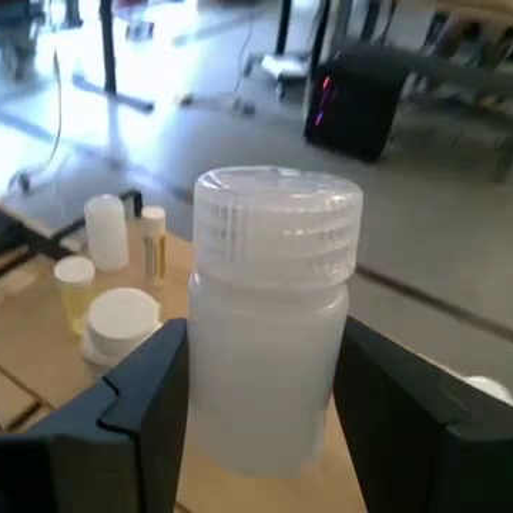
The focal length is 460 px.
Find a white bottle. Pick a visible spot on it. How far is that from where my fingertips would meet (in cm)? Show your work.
Where the fingertips would meet: pixel (263, 336), depth ≈ 10.9 cm
White bottle: pixel (270, 335), depth ≈ 8.4 cm
Forward = object depth − fingertip depth = 8.4 − 10.9 = -2.5 cm
Right of the fingertips ≈ -0.1 cm
Down from the fingertips ≈ -0.4 cm
Total distance = √(forward² + right² + down²) = √((-2.5)² + (-0.1)² + (-0.4)²) = 2.5 cm
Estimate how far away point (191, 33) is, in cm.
455.9
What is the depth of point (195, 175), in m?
2.53
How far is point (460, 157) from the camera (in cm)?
288.3
